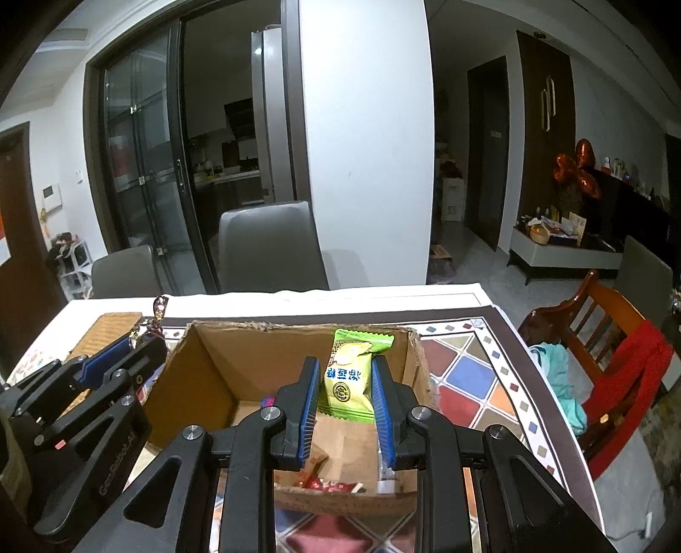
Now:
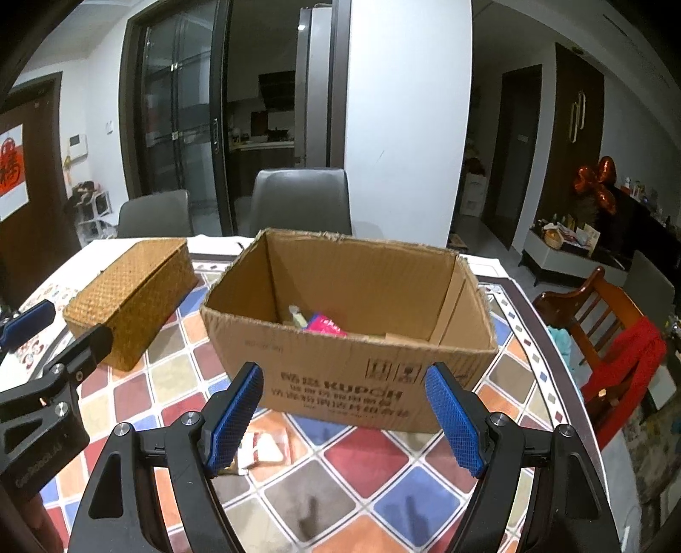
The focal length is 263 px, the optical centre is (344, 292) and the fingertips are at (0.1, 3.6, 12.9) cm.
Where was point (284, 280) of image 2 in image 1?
[227, 367]
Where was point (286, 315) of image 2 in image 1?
[241, 396]
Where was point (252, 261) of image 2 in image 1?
[186, 357]
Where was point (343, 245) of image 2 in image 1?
[273, 333]
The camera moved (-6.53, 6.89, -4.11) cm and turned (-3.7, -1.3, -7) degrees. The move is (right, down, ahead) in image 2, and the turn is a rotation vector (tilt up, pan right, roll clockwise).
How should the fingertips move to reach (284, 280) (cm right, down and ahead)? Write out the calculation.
In image 1: (227, 367)
Lens distortion: too large to triangulate
Depth by eye ≈ 33.3 cm
Right of the camera = (x - centre x) × depth / focal length = (284 - 344) × 33.3 / 263 = -7.6 cm
Down from the camera = (y - centre y) × depth / focal length = (280 - 292) × 33.3 / 263 = -1.5 cm
From the fingertips = (right, down, depth) - fingertips = (-7.6, -1.5, 33.3) - (0.1, 3.6, 12.9) = (-7.7, -5.1, 20.4) cm
Between the fingers? no
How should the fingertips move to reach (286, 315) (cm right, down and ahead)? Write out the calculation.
In image 1: (241, 396)
Lens distortion: too large to triangulate
Depth by eye ≈ 37.0 cm
Right of the camera = (x - centre x) × depth / focal length = (286 - 344) × 37.0 / 263 = -8.2 cm
Down from the camera = (y - centre y) × depth / focal length = (315 - 292) × 37.0 / 263 = 3.2 cm
From the fingertips = (right, down, depth) - fingertips = (-8.2, 3.2, 37.0) - (0.1, 3.6, 12.9) = (-8.3, -0.4, 24.1) cm
Between the fingers? no
